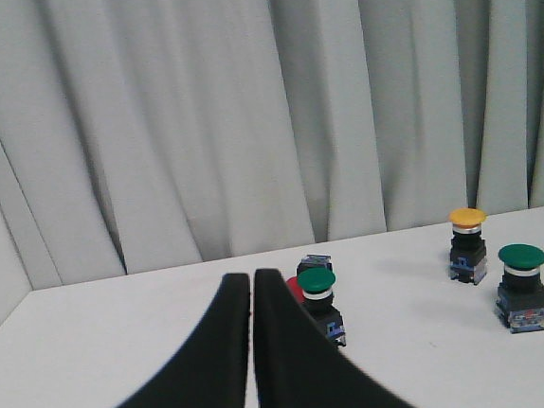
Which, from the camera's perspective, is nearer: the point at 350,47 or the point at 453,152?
the point at 350,47

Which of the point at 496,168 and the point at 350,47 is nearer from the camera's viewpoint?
the point at 350,47

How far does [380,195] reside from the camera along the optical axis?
0.67m

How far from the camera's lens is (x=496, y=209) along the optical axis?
681 millimetres

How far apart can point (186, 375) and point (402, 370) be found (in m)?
0.39

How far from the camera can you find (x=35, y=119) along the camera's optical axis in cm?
58.8

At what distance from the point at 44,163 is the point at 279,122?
0.32 m

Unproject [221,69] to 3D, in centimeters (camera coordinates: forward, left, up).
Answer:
(57.9, 6.4, 17.0)

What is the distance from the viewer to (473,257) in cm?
51.3

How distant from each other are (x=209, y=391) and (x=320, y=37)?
54.7cm

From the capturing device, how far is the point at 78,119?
0.61m

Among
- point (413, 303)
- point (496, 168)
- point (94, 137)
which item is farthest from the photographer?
point (496, 168)

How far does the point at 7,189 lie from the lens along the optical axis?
626 millimetres

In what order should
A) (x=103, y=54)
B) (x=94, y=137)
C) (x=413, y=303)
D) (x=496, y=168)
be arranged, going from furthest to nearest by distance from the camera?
(x=496, y=168) → (x=94, y=137) → (x=103, y=54) → (x=413, y=303)

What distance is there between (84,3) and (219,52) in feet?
0.54

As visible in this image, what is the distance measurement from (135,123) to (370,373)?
403mm

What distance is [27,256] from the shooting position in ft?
2.20

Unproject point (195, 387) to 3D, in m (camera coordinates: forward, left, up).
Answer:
(0.068, 0.011, -0.026)

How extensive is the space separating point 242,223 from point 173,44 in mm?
260

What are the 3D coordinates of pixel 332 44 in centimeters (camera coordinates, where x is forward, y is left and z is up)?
(56.2, -7.3, 19.4)

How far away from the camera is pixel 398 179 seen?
66.2 centimetres

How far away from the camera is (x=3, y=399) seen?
1.583 ft

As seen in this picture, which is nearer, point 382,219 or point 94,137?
point 94,137
